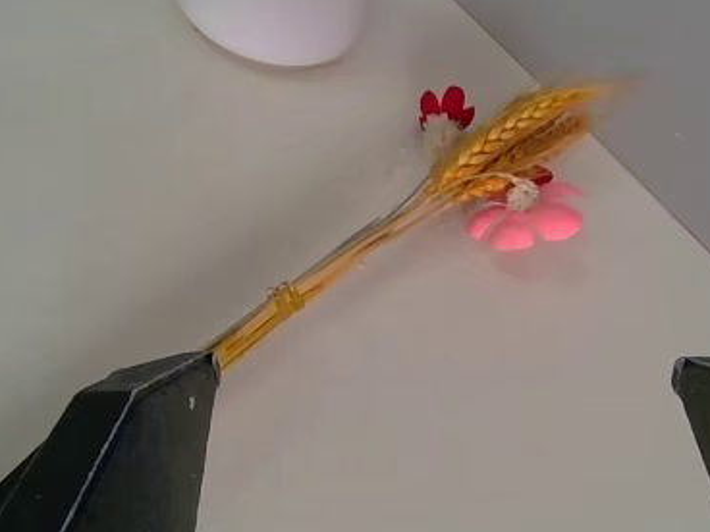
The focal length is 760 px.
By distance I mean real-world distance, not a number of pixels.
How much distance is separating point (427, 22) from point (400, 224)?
0.473ft

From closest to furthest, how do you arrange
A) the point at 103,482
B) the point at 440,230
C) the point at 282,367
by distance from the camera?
the point at 103,482, the point at 282,367, the point at 440,230

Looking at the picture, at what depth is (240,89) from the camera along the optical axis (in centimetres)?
32.2

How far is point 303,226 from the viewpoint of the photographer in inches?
11.37

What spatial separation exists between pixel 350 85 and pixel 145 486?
289mm

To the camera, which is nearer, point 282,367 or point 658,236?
point 282,367

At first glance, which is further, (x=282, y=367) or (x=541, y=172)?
(x=541, y=172)

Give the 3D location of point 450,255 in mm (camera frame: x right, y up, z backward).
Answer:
(38, 4, -303)

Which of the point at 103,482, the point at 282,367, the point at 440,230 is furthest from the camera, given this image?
the point at 440,230

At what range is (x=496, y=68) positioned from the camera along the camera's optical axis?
15.29 inches

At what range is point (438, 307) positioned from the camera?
0.286 meters

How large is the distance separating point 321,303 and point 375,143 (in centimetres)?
8.8

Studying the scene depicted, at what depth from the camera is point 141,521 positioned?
0.238 feet

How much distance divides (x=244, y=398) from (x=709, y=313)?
0.221m

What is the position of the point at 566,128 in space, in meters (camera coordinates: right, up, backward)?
(0.089, 0.058, -0.320)

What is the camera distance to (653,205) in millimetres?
370

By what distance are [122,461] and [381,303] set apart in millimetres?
212

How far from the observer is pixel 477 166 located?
0.976 ft

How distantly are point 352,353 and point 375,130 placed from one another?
11.3 cm

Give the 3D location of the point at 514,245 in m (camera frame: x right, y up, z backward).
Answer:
(0.063, 0.008, -0.298)

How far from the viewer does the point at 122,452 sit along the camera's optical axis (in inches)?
2.74

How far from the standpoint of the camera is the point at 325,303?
27.1 cm
